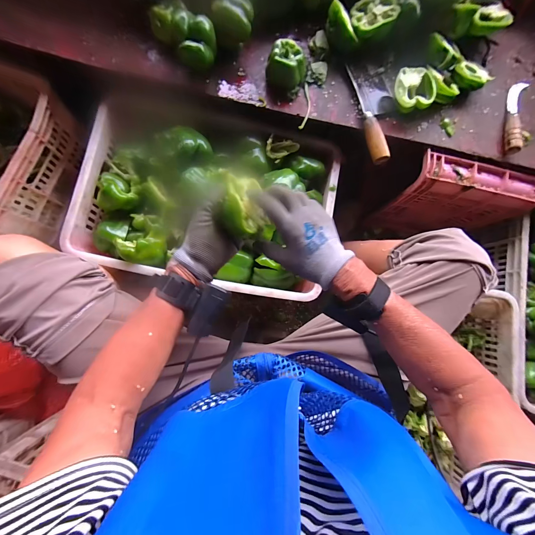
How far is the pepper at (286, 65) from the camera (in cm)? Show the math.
Edge pixels: (286, 38), (286, 92)
Physical span parallel to the image plane ≈ 10.3 cm
Span in the image = 92 - 38 = 54 px
Focal length ≈ 260 px
Depth = focal length × physical span / span in the image = 260 × 10.3 / 54 = 49.6 cm
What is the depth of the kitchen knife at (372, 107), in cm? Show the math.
Edge pixels: (349, 64), (377, 164)
Physical span parallel to the image plane ≈ 20.5 cm
Span in the image = √((377 - 349)² + (164 - 64)²) = 104 px
Depth = focal length × physical span / span in the image = 260 × 20.5 / 104 = 51.2 cm
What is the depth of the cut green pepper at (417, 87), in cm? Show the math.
Edge pixels: (406, 66), (406, 112)
Physical span parallel to the image plane ≈ 9.0 cm
Span in the image = 112 - 66 = 46 px
Depth = focal length × physical span / span in the image = 260 × 9.0 / 46 = 50.9 cm
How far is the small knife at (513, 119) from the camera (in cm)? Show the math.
Edge pixels: (516, 83), (515, 152)
Physical span parallel to the image plane ≈ 14.3 cm
Span in the image = √((516 - 515)² + (152 - 83)²) = 69 px
Depth = focal length × physical span / span in the image = 260 × 14.3 / 69 = 53.9 cm
